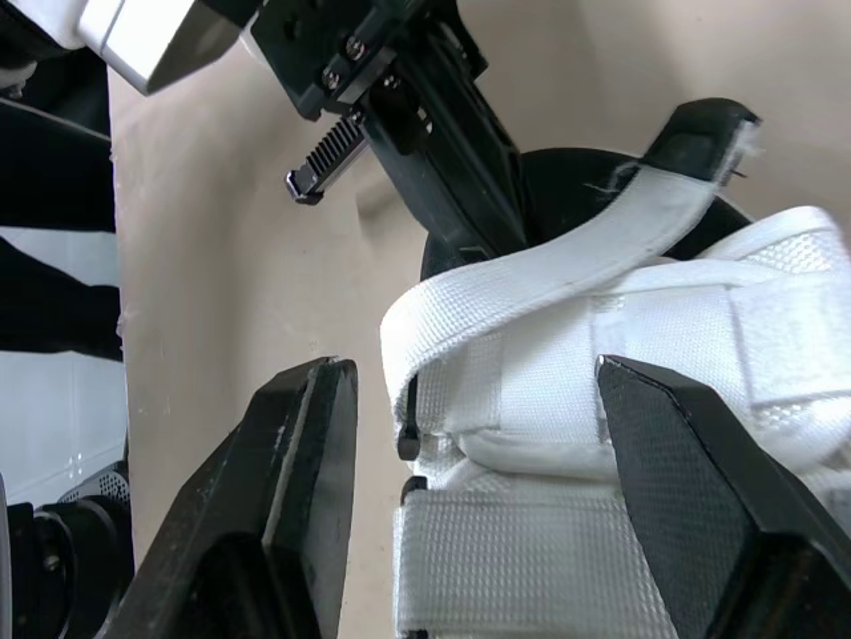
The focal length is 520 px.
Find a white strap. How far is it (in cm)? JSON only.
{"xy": [548, 562], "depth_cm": 9.0}
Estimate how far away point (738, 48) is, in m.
0.150
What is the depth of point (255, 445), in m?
0.067
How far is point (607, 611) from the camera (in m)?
0.084
